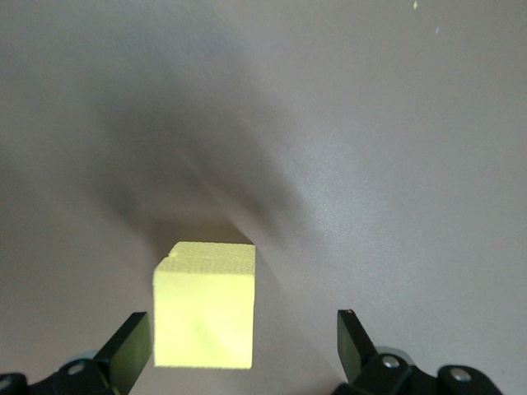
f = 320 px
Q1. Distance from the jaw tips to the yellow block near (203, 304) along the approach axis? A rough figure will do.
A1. 0.02 m

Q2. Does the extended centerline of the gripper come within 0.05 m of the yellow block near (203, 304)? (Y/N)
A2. Y

